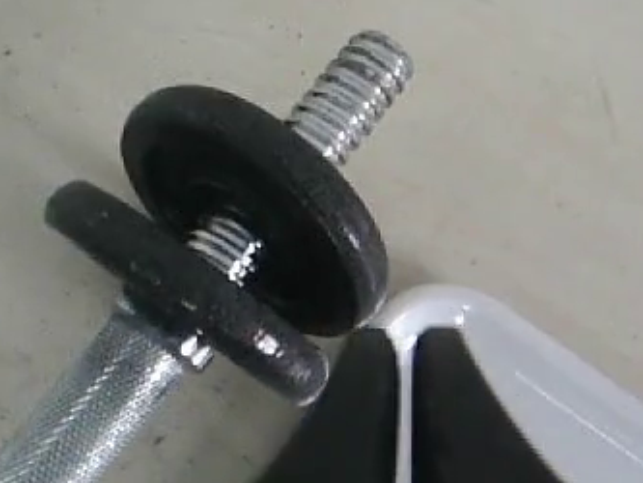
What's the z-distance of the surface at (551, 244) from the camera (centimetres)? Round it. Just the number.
35

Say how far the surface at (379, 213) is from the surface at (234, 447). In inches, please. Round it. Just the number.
4

